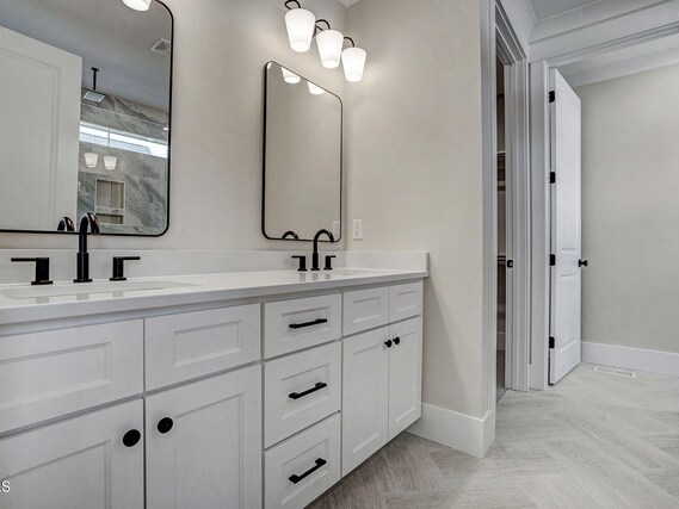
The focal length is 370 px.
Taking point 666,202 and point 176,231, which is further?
point 666,202

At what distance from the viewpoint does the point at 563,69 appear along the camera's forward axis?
9.85 ft

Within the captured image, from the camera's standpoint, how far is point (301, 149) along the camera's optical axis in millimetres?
1961

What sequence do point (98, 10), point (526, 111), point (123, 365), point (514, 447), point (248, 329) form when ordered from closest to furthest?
1. point (123, 365)
2. point (248, 329)
3. point (98, 10)
4. point (514, 447)
5. point (526, 111)

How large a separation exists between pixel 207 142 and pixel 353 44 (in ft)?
3.73

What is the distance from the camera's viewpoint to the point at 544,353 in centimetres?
248

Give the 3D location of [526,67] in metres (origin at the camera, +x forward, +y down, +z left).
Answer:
(2.52, -1.30, -1.30)

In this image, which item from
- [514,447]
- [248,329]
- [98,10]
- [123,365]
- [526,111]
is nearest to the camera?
[123,365]

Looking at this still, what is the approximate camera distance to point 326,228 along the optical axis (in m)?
2.11

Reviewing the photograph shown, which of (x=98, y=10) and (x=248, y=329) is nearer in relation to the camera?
(x=248, y=329)

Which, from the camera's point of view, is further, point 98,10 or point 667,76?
point 667,76

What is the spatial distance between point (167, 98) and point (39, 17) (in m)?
0.40

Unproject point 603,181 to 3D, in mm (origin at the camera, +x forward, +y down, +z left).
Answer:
(3046, -615, -2229)

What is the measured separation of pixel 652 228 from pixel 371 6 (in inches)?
106

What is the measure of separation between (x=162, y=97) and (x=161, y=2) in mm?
355

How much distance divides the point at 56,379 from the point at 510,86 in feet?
9.42

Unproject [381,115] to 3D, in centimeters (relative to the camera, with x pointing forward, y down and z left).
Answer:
(206, -78, -24)

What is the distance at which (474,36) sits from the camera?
1.72 metres

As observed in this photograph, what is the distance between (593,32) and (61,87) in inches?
114

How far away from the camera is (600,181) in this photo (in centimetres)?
306

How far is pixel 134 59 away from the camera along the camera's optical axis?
4.47ft

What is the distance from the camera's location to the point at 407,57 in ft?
6.43

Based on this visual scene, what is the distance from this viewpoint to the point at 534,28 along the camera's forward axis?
8.28 feet
